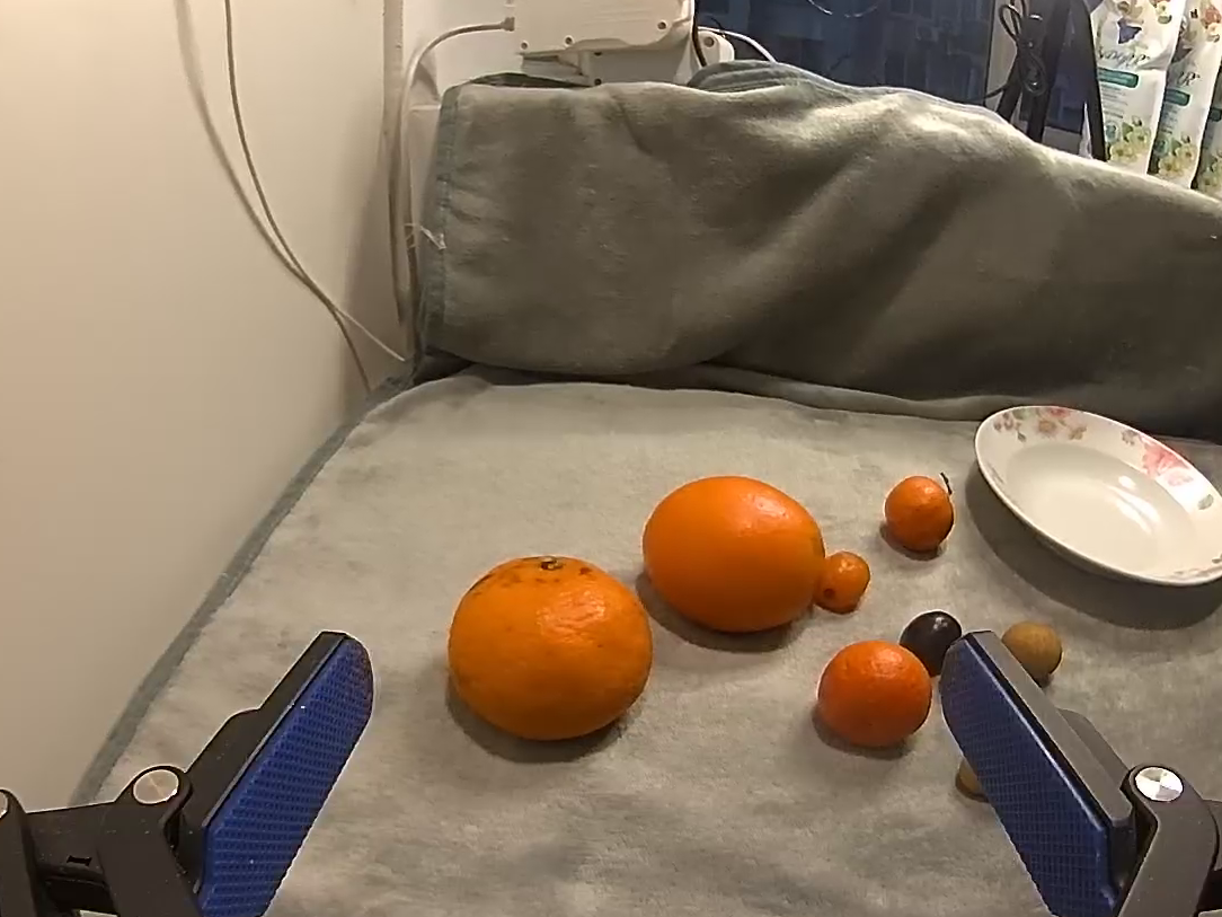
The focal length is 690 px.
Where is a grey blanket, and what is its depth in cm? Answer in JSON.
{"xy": [717, 913], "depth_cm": 16.9}
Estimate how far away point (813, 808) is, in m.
0.202
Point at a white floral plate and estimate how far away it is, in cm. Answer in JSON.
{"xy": [1094, 485], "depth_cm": 36.7}
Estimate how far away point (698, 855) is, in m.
0.186
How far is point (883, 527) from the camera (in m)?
0.343
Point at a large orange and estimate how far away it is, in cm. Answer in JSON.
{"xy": [548, 647], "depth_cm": 20.6}
